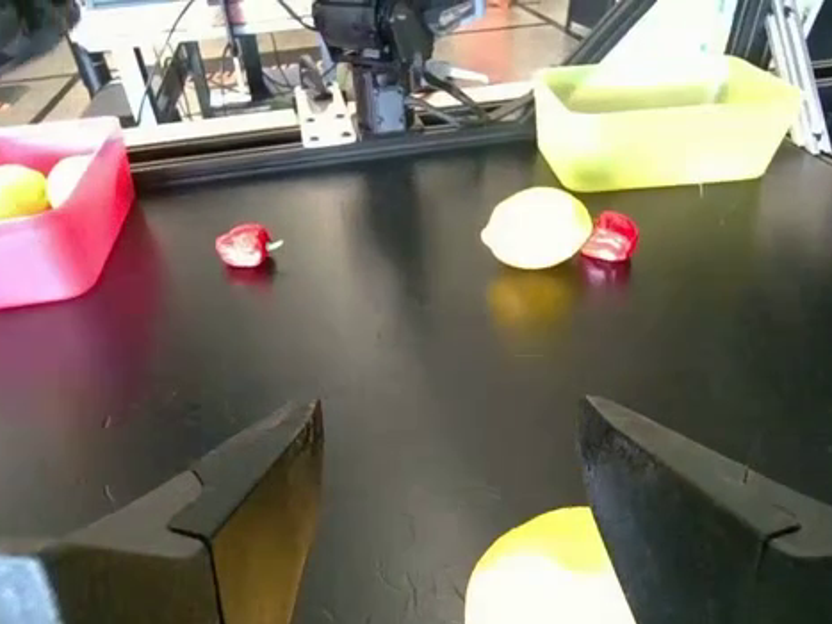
Quick one: fingertip distance to the yellow fruit at (537, 232) in m? 0.280 metres
In which direction and by how much should the end effector translate sideways to align with the red pepper at (244, 246) in m? 0.124 metres to the left
How far must I push the gripper forward so the fingertips line up with the red pepper at (244, 246) in m? 0.303 metres
